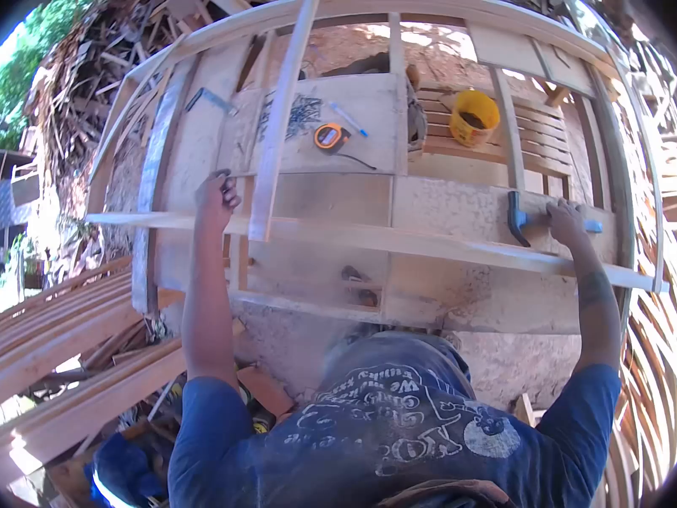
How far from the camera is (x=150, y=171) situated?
2.369 ft

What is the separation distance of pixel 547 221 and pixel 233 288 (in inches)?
33.33

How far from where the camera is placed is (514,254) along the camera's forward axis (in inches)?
15.40

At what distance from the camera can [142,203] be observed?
0.723 m

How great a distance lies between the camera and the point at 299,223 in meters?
1.415

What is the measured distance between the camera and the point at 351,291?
1.348 m

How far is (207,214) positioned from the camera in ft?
1.232

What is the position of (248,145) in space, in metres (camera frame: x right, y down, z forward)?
(-0.250, -0.307, 0.654)

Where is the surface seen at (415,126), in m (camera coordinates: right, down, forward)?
(0.276, -0.459, 0.827)

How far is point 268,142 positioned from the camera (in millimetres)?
487

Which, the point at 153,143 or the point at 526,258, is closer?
the point at 526,258

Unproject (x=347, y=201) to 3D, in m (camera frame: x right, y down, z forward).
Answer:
(0.043, -0.260, 1.267)

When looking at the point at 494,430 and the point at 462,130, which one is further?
the point at 462,130

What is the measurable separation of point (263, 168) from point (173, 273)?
20.27 inches

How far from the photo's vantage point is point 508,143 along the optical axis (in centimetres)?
53.2

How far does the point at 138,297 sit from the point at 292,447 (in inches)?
34.16

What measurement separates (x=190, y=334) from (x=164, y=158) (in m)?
0.738

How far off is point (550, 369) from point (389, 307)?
1506mm

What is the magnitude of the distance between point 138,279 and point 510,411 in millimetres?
2113

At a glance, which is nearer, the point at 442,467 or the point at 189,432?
the point at 442,467

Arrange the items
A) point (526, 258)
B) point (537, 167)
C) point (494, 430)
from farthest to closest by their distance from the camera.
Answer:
point (537, 167)
point (526, 258)
point (494, 430)

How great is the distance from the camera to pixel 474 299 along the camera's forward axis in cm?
53.1

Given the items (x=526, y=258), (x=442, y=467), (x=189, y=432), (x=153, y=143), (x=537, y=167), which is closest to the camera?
(x=442, y=467)
